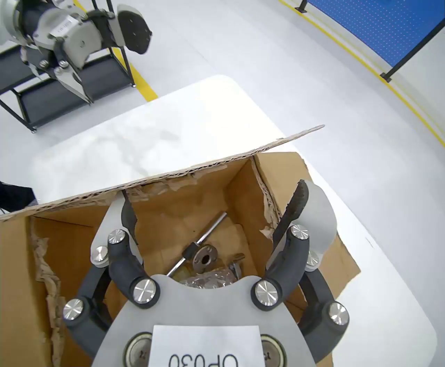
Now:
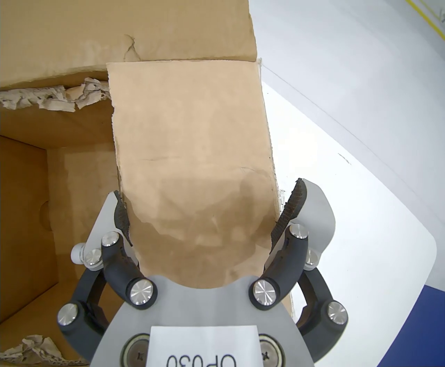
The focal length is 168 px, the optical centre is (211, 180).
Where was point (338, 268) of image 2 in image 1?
[357, 337]
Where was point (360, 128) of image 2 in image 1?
[374, 223]
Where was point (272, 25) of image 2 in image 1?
[309, 122]
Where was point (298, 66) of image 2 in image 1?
[326, 157]
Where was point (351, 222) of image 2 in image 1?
[371, 298]
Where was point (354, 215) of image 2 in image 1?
[374, 292]
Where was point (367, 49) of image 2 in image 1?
[386, 158]
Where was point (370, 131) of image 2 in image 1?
[383, 228]
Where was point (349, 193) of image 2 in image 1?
[371, 272]
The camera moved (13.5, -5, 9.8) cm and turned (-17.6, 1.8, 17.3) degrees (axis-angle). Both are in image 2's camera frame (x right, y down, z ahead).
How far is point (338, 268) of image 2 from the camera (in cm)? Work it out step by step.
In image 1: (357, 337)
Lens distortion: too large to triangulate
Depth ~ 30.9 cm
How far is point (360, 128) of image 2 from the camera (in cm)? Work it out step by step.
In image 1: (374, 223)
Lens distortion: too large to triangulate
Depth ~ 105.2 cm
